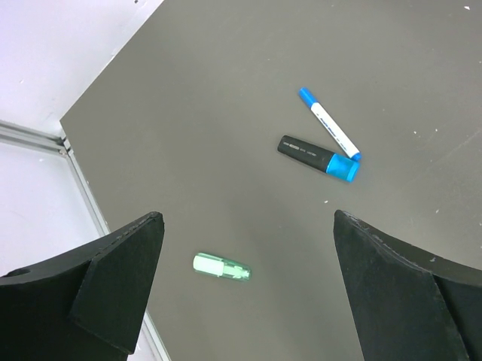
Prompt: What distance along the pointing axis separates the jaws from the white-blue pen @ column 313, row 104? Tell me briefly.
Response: About 246 mm along the axis.

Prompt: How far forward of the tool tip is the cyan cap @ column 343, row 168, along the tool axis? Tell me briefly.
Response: Roughly 156 mm ahead of the tips.

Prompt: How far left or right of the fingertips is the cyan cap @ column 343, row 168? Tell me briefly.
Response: 115 mm to the right, more or less.

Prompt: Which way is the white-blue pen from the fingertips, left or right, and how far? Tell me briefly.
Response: Looks like 87 mm to the right.

